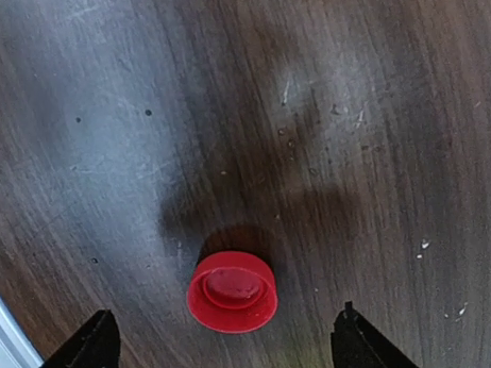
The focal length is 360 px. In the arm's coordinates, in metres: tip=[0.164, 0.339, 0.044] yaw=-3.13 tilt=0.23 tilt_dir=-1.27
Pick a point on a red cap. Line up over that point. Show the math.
Red cap: at (232, 297)
Spot straight below the gripper: (230, 280)
Offset right in the picture ≈ 0.001 m
Offset up in the picture ≈ -0.009 m
Picture right, in the arm's axes = (cos(yaw), sin(yaw)) = (cos(-3.13), sin(-3.13)) = (-1.000, -0.012)
Picture up, in the arm's axes = (-sin(yaw), cos(yaw)) = (0.012, -1.000)
Move = offset right · picture right + offset up · picture up = 0.001 · (-1.000, -0.012) + (-0.009) · (0.012, -1.000) = (-0.001, 0.009) m
Goal = tip + move = (0.164, 0.339) + (-0.001, 0.009) = (0.163, 0.348) m
Distance to move = √((-0.001)² + 0.009²) = 0.009 m
Lined up already (within 0.02 m)? 0.009 < 0.02, so yes
